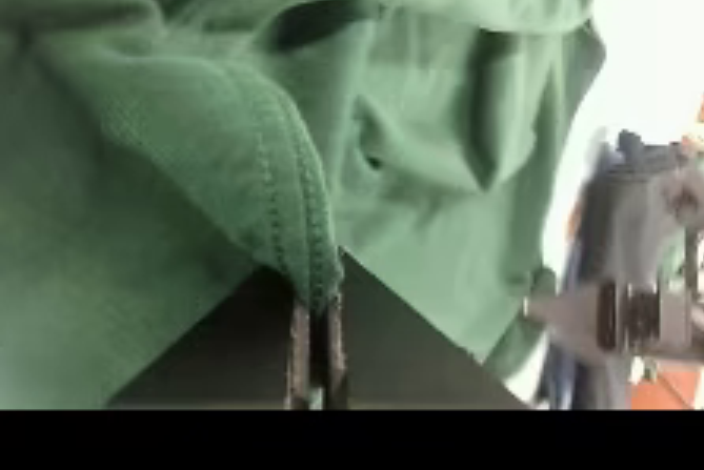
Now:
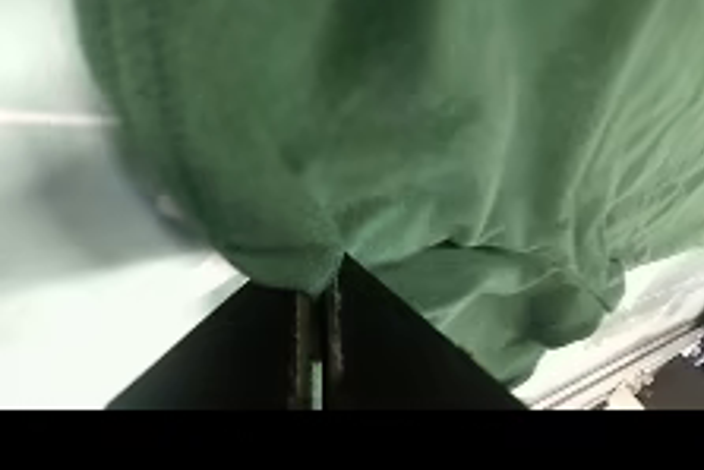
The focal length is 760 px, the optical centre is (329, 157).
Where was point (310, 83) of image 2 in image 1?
out of view
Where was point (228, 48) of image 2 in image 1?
out of view
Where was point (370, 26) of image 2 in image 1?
out of view
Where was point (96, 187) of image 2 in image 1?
out of view
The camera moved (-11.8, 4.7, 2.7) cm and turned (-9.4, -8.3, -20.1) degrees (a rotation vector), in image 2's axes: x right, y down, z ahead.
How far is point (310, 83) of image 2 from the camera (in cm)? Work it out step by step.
In image 1: out of view, so can't triangulate
Estimated depth ≈ 14.0 cm
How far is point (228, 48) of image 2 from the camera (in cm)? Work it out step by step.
In image 1: out of view, so can't triangulate
Estimated depth ≈ 12.2 cm
